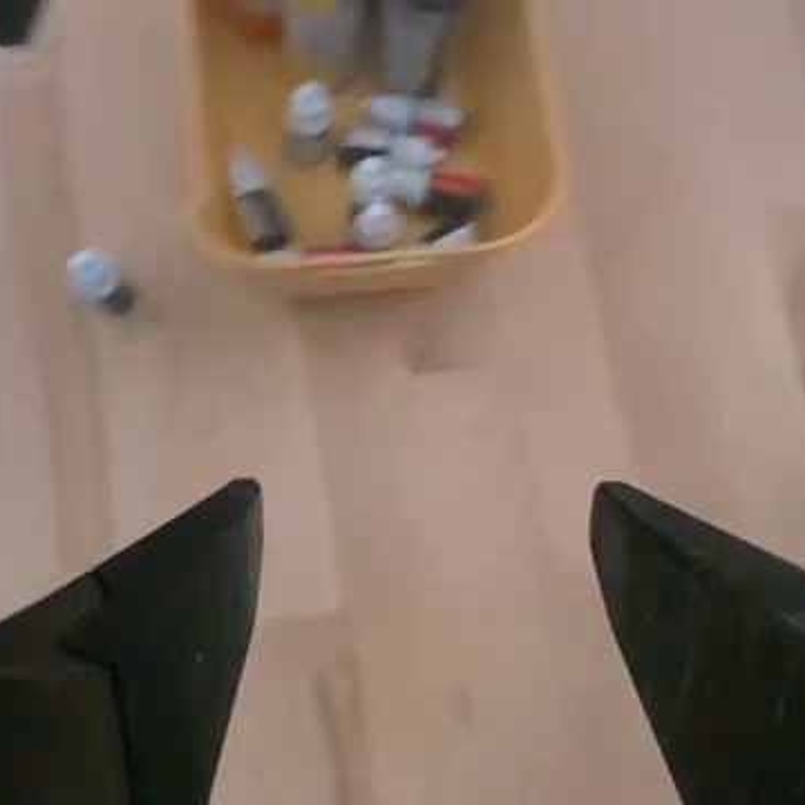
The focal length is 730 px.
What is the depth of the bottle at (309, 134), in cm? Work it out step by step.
Real span: about 3.7 cm
Endpoints: (309, 83), (309, 166)
Span in pixels = 166 - 83 = 83 px
Distance from the camera = focal length * real span / span in pixels = 730 * 3.7 / 83 = 32.5 cm
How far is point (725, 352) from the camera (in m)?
0.348
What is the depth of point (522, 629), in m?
0.320
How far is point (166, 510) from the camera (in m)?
0.320
